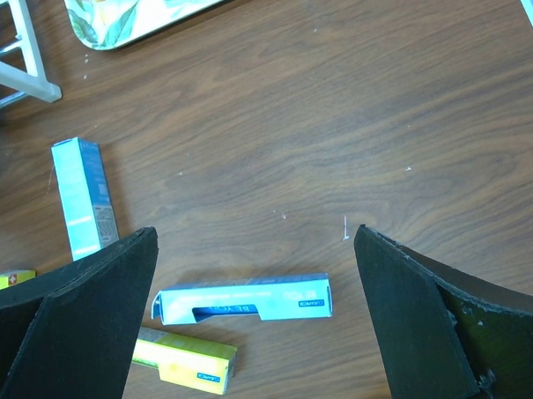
Q: The blue carton at x=300, y=295 within 30 cm of the fingers' ends? Return JSON.
A: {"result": true}
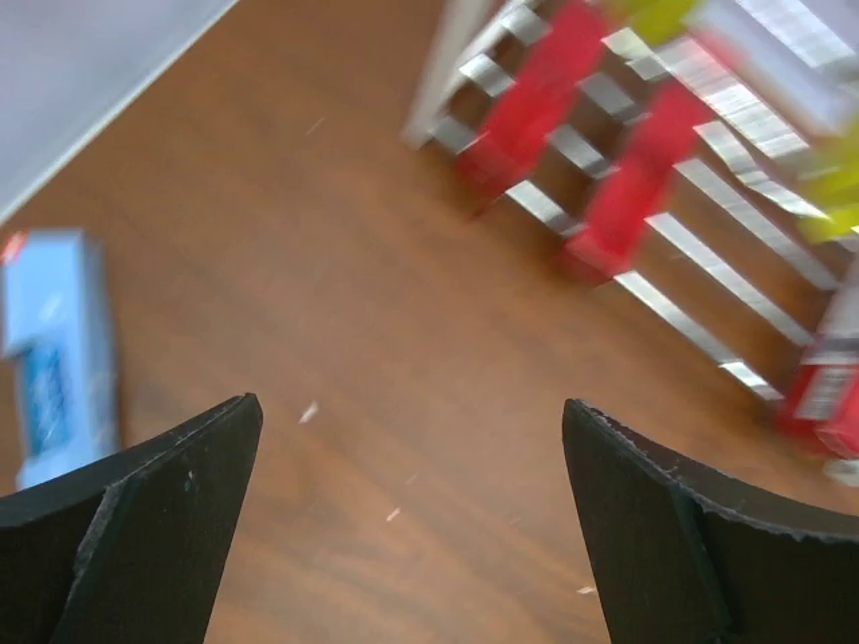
Q: The light blue carton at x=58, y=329 within 10 cm of the fingers' ends? Return JSON.
A: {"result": false}
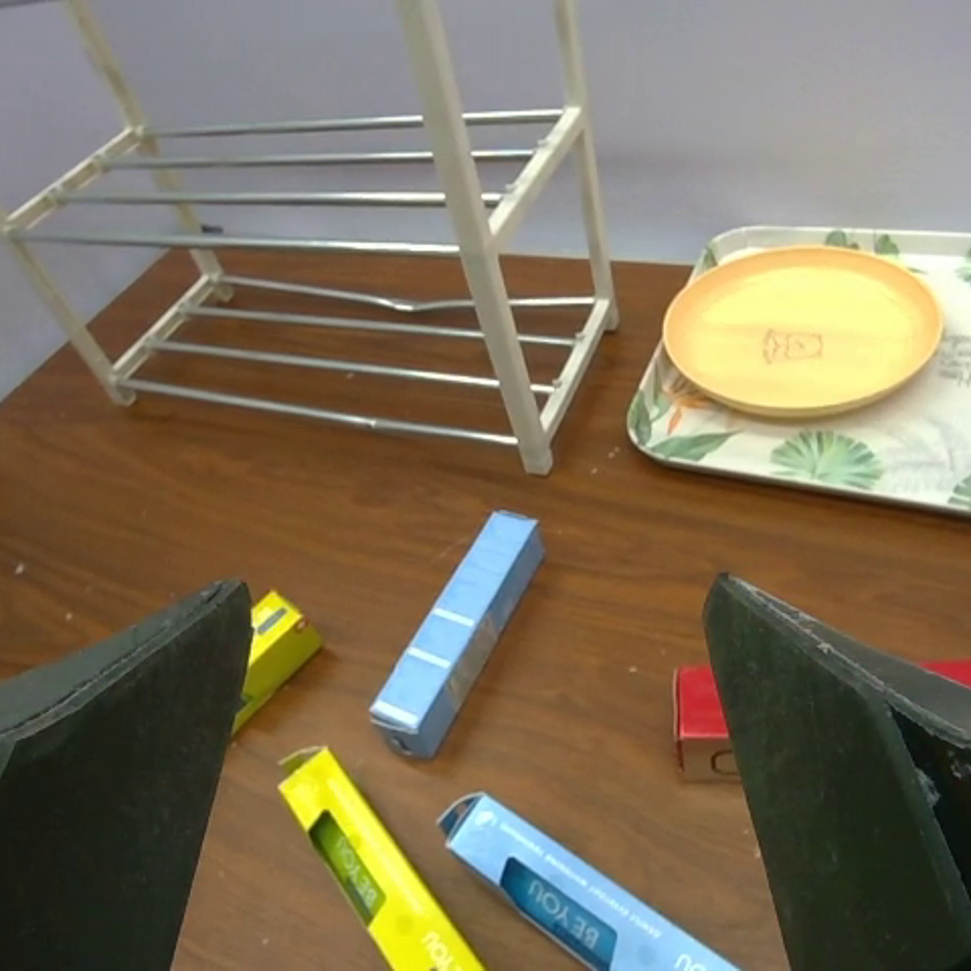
Q: The yellow carton at x=397, y=909 within 16 cm of the fingers' ends? Return JSON.
A: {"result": false}
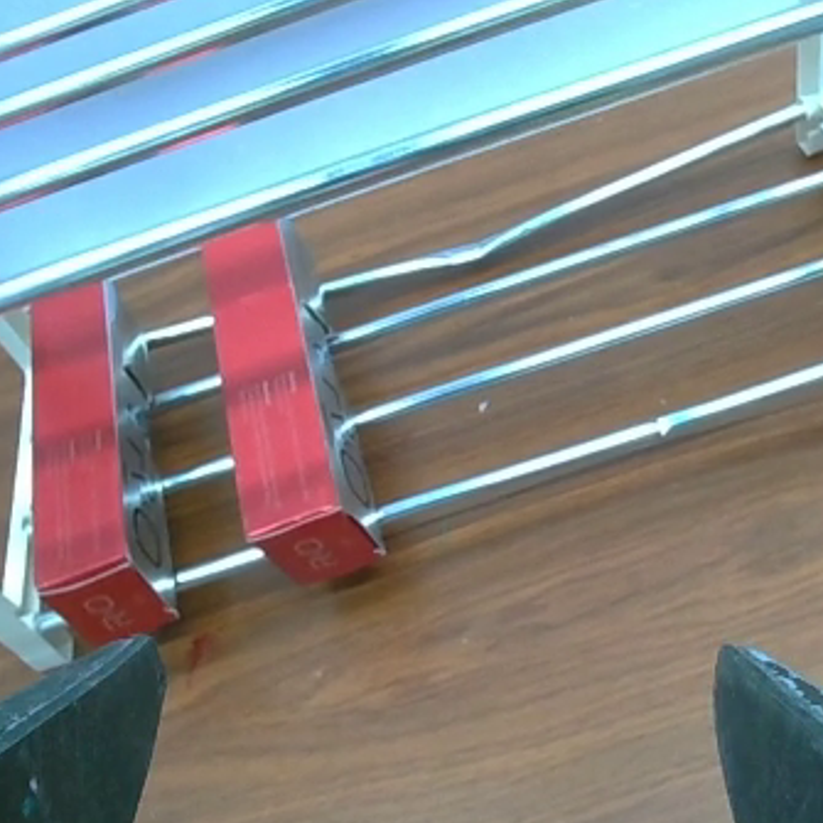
Q: The red carton at x=104, y=551 within 50 cm of the fingers' ends? Return JSON.
A: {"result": true}
